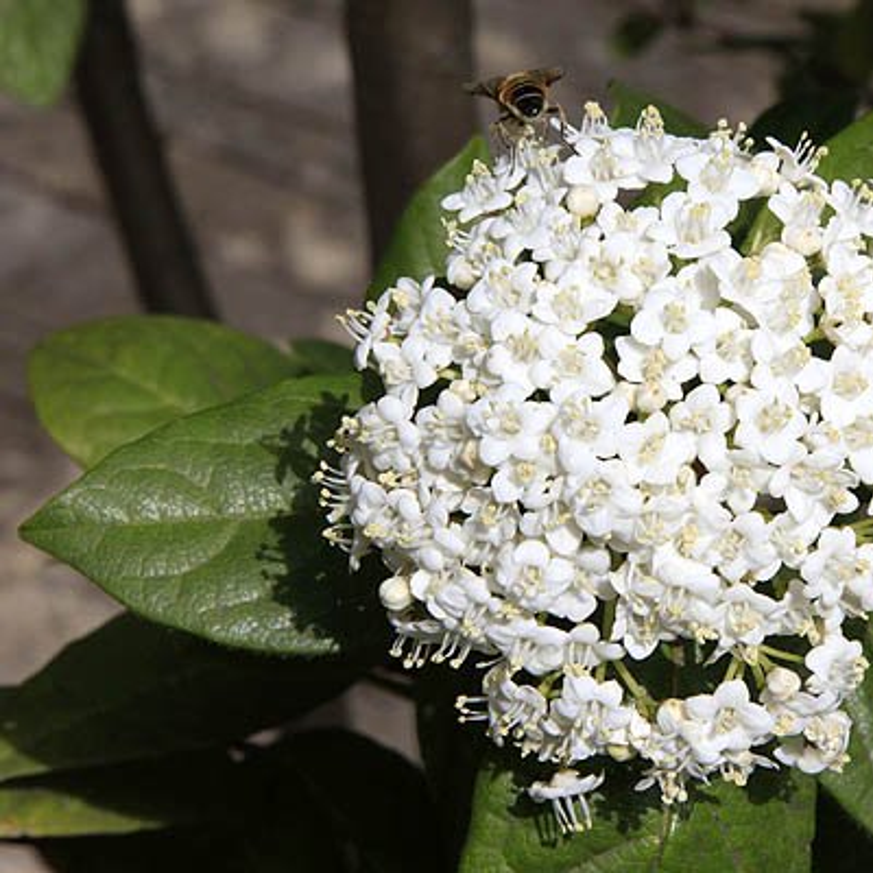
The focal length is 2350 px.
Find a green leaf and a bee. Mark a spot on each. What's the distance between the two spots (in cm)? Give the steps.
Green leaf: pixel (223, 524), depth ≈ 25.8 cm
Bee: pixel (522, 103), depth ≈ 26.2 cm
Difference across the image ≈ 5.7 cm
Depth difference = 26.2 − 25.8 = 0.4 cm
Straight-line distance = √(difference across the image² + depth difference²) = √(5.7² + 0.4²) = 5.7 cm
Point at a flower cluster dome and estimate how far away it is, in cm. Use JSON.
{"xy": [675, 446], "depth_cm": 22.8}
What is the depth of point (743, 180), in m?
0.243
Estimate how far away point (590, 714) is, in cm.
23.5
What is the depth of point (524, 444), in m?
0.228
